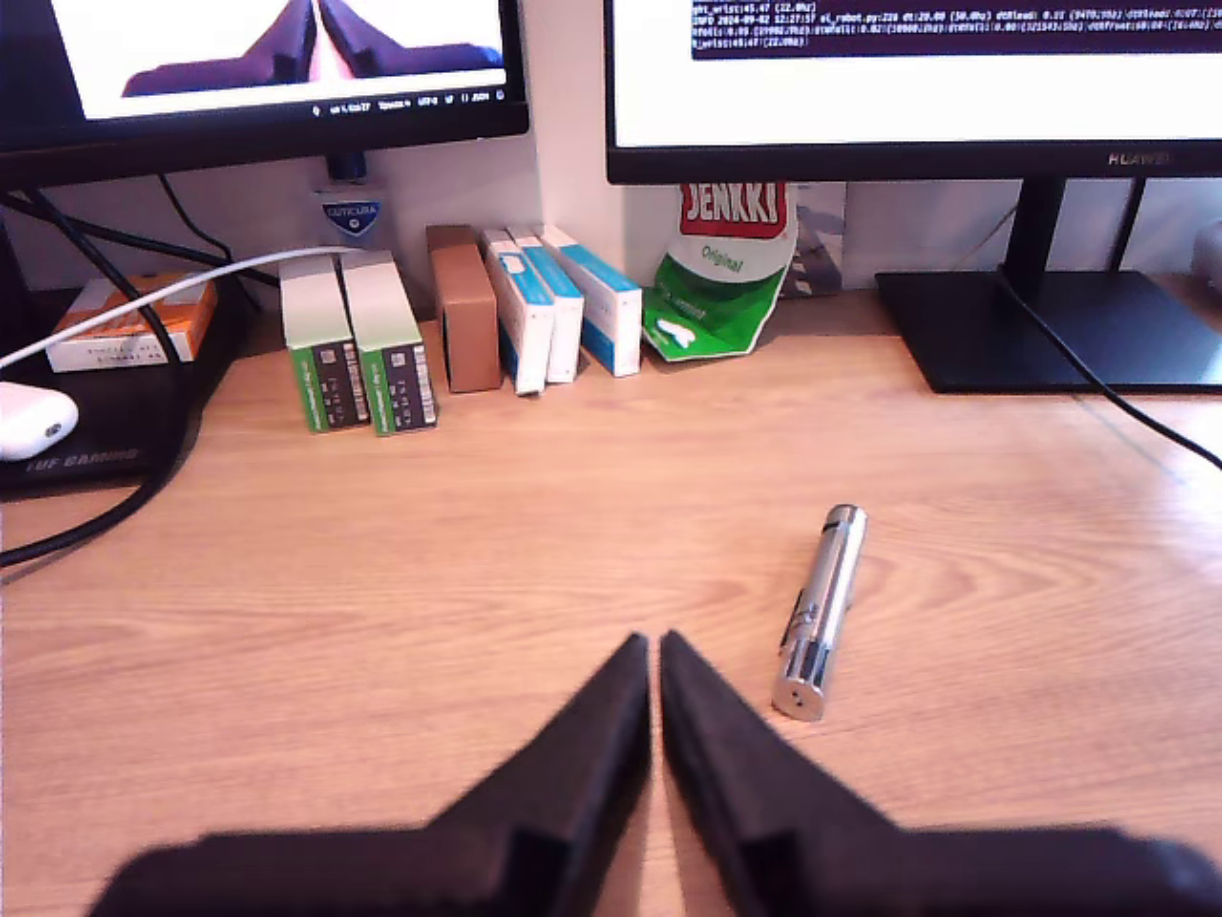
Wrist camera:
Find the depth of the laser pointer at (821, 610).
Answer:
31.0 centimetres
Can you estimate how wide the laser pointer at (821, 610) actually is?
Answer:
1.7 centimetres
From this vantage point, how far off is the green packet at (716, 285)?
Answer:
58.2 centimetres
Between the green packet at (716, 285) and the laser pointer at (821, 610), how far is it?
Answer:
32.5 centimetres
